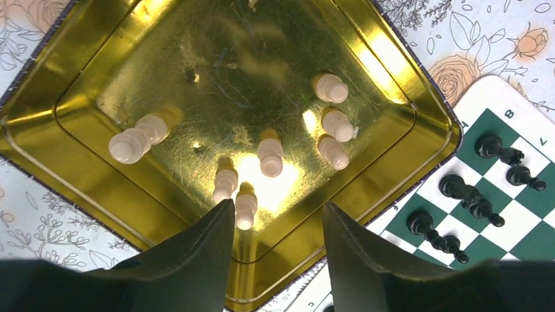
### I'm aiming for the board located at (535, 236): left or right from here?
Right

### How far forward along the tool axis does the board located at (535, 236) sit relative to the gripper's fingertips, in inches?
1.3 in

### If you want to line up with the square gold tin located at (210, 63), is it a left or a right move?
Left

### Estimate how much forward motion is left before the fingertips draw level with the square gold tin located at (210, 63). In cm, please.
7.8 cm

